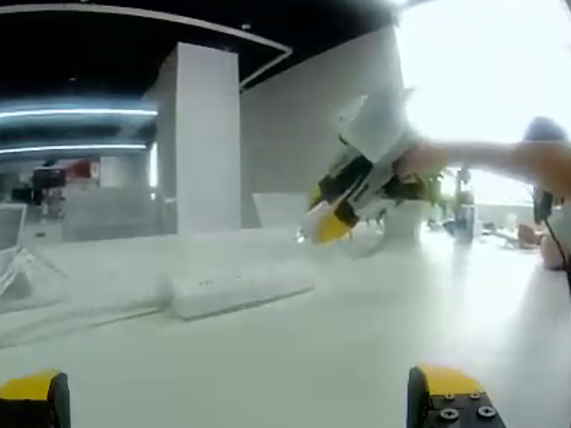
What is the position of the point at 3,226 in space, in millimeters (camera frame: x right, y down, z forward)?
(-1531, 42, 1153)

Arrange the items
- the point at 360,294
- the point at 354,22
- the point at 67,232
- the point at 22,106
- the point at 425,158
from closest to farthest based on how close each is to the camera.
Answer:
the point at 425,158 → the point at 360,294 → the point at 67,232 → the point at 354,22 → the point at 22,106

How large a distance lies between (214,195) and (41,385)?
10.768 feet

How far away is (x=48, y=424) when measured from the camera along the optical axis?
54mm

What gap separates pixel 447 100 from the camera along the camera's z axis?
6.703 ft

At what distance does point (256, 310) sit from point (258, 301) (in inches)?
0.52

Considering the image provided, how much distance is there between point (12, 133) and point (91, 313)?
4851 millimetres

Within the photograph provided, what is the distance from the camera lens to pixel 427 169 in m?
0.355

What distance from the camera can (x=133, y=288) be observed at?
34.9 cm

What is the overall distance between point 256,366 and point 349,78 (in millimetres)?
2951

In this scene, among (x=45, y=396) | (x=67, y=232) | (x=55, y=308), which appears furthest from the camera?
(x=67, y=232)

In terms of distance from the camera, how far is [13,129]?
10.089ft

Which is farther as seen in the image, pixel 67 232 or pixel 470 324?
pixel 67 232

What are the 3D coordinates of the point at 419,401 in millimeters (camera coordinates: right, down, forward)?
(52, 66, 89)

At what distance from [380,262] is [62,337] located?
56.2 cm

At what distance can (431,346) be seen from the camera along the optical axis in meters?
0.244

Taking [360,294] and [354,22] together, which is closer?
[360,294]

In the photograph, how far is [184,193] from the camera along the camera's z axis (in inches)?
121.20

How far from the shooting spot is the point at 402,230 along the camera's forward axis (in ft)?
3.250

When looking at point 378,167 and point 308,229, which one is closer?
point 378,167

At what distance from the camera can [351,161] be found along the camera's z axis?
16.09 inches

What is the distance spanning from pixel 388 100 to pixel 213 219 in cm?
309.8

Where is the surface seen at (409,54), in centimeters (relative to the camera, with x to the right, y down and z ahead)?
(111.4, -134.9, 221.4)
